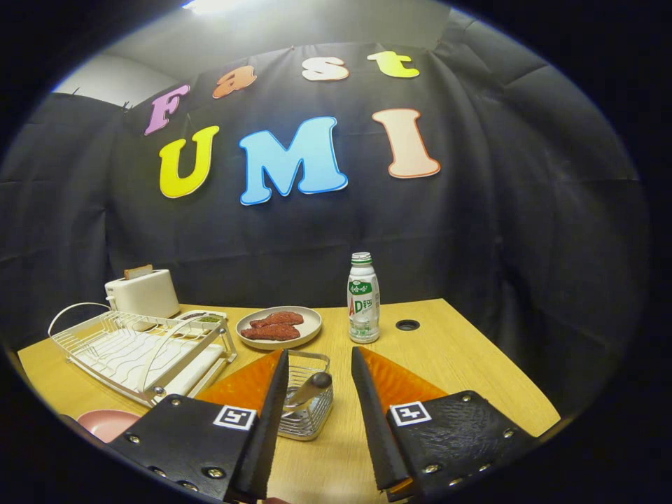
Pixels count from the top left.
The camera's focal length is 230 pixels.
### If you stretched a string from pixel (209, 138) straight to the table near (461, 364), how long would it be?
Best guess: 1.060 m.

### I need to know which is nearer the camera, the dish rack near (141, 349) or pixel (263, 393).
I'd say pixel (263, 393).

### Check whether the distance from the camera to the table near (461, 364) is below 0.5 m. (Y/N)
Y

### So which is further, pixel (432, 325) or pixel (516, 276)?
It's pixel (516, 276).

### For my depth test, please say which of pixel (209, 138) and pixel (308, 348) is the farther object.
That's pixel (209, 138).

